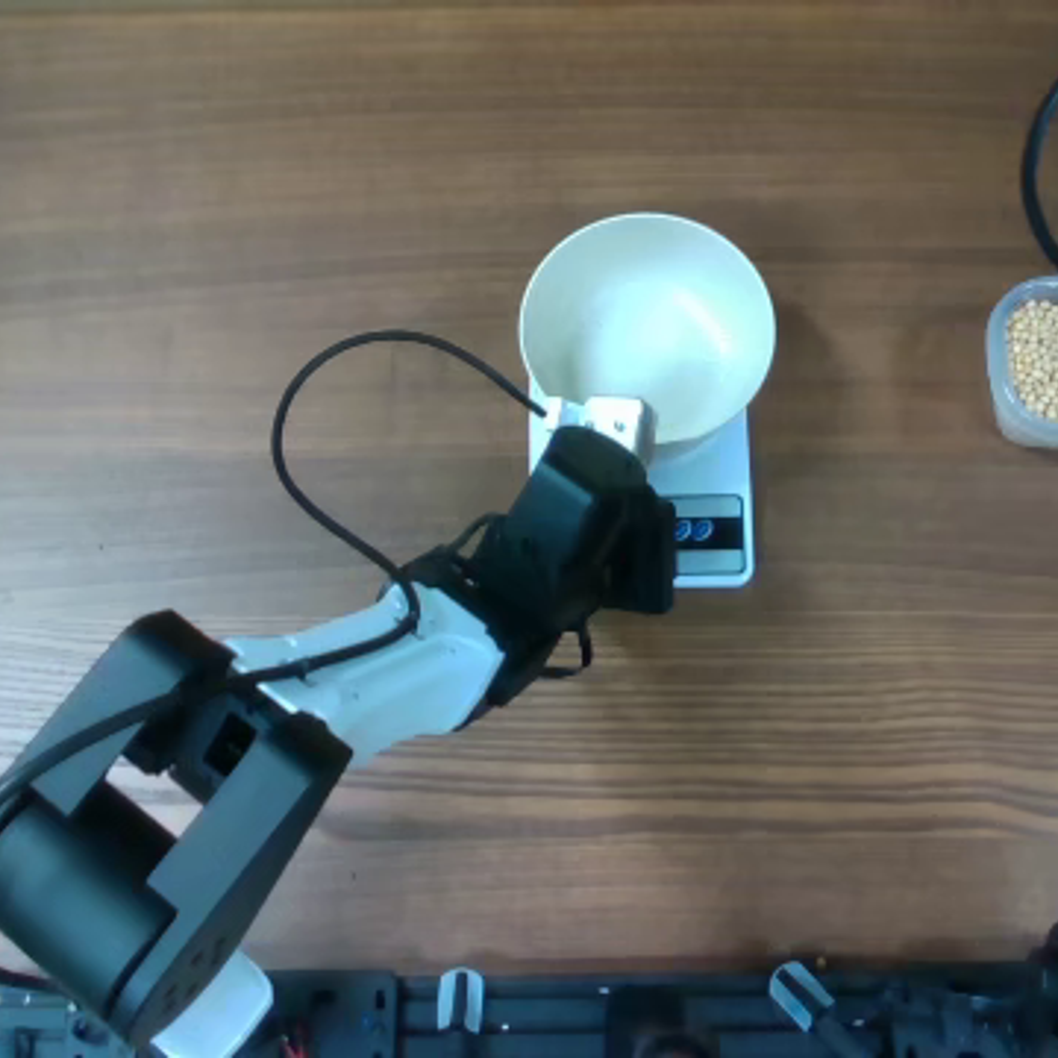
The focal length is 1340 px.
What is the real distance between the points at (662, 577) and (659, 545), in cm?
2.0
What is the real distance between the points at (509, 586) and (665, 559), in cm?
12.9
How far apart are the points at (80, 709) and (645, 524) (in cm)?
40.4
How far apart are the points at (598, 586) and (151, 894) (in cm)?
36.7
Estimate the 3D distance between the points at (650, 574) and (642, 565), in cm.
0.8
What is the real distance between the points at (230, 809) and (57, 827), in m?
0.062
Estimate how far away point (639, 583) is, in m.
0.815
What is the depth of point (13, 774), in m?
0.462
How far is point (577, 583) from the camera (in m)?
0.752
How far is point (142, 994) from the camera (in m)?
0.440
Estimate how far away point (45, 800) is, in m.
0.459
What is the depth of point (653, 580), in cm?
81.0
